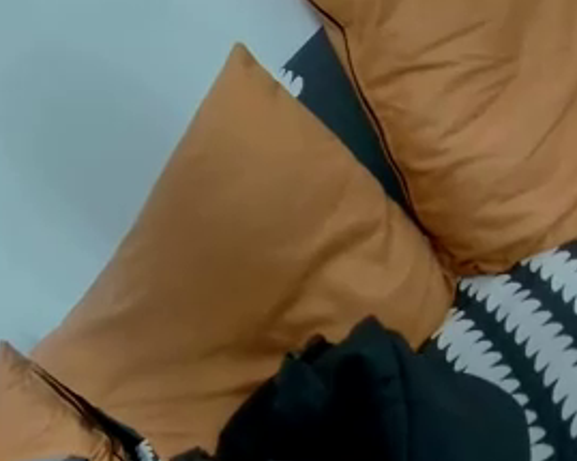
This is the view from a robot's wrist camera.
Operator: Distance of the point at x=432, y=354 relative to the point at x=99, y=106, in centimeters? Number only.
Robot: 55.6
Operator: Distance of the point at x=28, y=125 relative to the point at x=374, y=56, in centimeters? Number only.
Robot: 49.0
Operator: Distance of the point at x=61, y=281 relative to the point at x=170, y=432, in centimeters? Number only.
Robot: 36.4
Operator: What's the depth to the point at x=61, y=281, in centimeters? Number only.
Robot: 50.9
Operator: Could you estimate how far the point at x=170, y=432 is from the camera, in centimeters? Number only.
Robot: 37.7
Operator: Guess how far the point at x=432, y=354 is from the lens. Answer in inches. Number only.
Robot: 14.4
